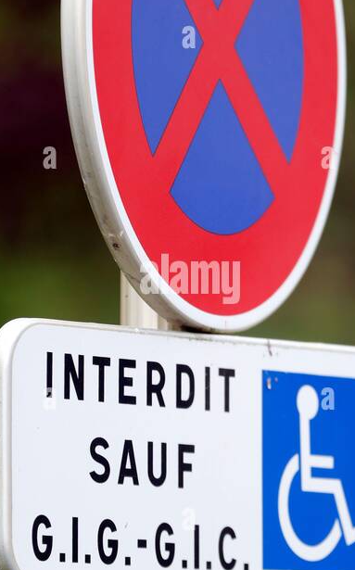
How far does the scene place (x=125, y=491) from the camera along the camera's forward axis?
420cm

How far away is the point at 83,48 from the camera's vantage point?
4163 millimetres

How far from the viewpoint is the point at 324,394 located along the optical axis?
4.74 m

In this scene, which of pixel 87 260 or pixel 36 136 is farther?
pixel 87 260

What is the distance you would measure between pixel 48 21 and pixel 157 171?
46.6ft

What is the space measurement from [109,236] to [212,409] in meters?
0.30

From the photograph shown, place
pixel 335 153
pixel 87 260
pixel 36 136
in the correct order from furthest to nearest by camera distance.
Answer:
pixel 87 260, pixel 36 136, pixel 335 153

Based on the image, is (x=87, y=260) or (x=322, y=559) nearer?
(x=322, y=559)

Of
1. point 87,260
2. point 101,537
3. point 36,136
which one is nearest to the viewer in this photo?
point 101,537

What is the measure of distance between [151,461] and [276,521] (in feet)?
1.06

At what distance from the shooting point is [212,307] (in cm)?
448

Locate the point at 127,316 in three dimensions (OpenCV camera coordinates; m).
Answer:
(-0.06, 0.04, 4.45)

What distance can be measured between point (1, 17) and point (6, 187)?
4.38 ft

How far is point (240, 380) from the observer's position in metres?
4.53

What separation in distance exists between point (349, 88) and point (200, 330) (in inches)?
551

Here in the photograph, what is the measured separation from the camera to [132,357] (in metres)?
4.27

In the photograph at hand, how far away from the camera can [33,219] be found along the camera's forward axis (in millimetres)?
19695

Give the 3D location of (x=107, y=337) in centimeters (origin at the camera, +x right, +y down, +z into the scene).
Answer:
(-8, 6, 421)

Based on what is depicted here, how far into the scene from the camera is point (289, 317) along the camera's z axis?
26.9 metres

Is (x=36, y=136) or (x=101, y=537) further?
(x=36, y=136)

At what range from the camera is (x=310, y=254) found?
4.88 m

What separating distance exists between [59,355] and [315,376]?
26.6 inches

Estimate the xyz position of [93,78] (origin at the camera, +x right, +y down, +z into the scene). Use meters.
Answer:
(-0.10, -0.23, 4.17)
